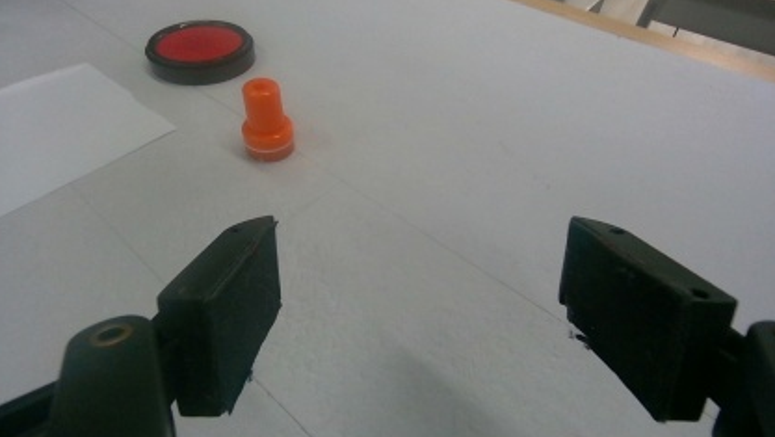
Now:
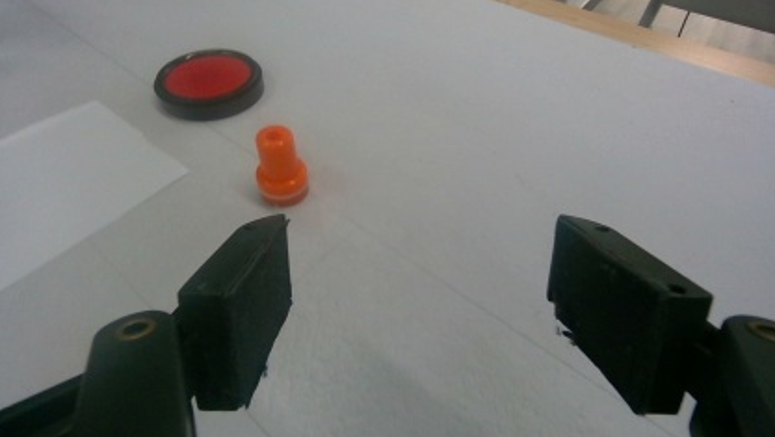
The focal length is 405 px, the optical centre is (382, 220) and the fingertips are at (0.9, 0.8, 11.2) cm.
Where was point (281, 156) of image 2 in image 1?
[267, 107]
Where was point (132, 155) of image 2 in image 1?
[120, 112]
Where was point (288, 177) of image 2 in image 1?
[274, 131]
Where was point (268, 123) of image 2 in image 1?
[255, 76]
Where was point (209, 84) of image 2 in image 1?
[199, 50]
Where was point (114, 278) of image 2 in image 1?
[97, 220]
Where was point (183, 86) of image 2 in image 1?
[174, 51]
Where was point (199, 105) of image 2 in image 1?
[189, 68]
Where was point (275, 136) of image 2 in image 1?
[262, 87]
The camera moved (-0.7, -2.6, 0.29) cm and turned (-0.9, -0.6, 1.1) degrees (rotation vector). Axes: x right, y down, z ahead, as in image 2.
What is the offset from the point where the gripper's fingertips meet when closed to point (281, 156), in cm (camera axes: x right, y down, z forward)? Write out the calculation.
Same point in image 1: (267, 107)
Lens distortion: small
With the camera's turn undone = (267, 107) rotated by (0.9, 0.6, -1.1) degrees = (269, 103)
Parallax in y = 103 − 156 = -53 px
Pixels from centre = 103 − 220 = -117 px
Depth = (focal length × move down − pixels from centre × move ahead) / parallax = (405 × (-2.6) − (-117) × 0.29) / (-53) = (-1053 − (-33.93)) / (-53) = -1019.07 / (-53) = 19.2 cm
Right of the camera = (x − centre x) × depth / focal length = (281 − 382) × 19.2 / 405 = -4.8 cm
Down from the camera = (y − centre y) × depth / focal length = (156 − 220) × 19.2 / 405 = -3.0 cm
Offset = (right, down, depth) − fingertips = (-4.8, -3.0, 19.2) − (0.9, 0.8, 11.2) = (-5.7, -3.8, 8.0) cm
Would the fingertips close on that exact spot? no
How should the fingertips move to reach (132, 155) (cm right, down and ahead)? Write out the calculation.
Same point in image 1: (120, 112)
Lens distortion: small
With the camera's turn undone = (120, 112) rotated by (0.9, 0.6, -1.1) degrees = (123, 111)
Parallax in y = 111 − 155 = -44 px
Pixels from centre = 111 − 220 = -109 px
Depth = (focal length × move down − pixels from centre × move ahead) / parallax = (405 × (-2.6) − (-109) × 0.29) / (-44) = (-1053 − (-31.61)) / (-44) = -1021.39 / (-44) = 23.2 cm
Right of the camera ≈ -14.5 cm
Down from the camera ≈ -3.8 cm
Offset = (right, down, depth) − fingertips = (-14.5, -3.8, 23.2) − (0.9, 0.8, 11.2) = (-15.4, -4.6, 12.0) cm
Would the fingertips close on that exact spot? no
